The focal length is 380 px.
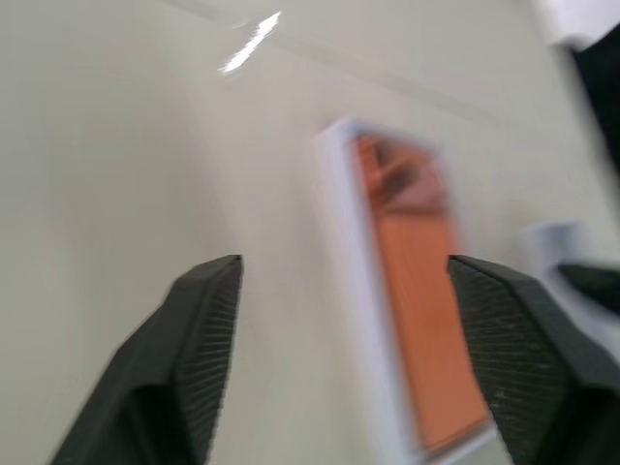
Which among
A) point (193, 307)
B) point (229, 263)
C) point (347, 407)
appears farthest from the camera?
point (347, 407)

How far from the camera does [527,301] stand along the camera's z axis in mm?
69

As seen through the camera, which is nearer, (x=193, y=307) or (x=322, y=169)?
(x=193, y=307)

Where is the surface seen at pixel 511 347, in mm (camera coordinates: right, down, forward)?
(38, 21, 71)

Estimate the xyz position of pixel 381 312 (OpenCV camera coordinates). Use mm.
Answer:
(35, 38, 187)

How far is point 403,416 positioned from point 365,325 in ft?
0.145

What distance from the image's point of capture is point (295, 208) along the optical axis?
7.80 inches

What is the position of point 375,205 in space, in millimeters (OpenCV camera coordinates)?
(35, -15, 206)

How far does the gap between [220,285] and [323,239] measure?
126 millimetres

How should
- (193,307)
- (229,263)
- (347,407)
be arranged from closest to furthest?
(193,307)
(229,263)
(347,407)

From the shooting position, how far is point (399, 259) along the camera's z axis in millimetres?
206

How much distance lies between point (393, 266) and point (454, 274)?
10.4 cm

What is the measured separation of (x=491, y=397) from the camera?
0.259 feet

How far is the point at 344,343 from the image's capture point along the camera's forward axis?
0.191 meters

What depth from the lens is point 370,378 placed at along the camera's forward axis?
185 mm

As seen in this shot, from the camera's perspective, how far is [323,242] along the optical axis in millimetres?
203

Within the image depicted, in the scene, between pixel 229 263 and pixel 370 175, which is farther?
pixel 370 175

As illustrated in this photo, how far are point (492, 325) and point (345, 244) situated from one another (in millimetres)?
124

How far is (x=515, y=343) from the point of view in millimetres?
70

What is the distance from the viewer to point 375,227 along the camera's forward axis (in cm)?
20.1

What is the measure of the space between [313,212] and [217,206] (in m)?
0.057

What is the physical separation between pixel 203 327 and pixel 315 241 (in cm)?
13.4
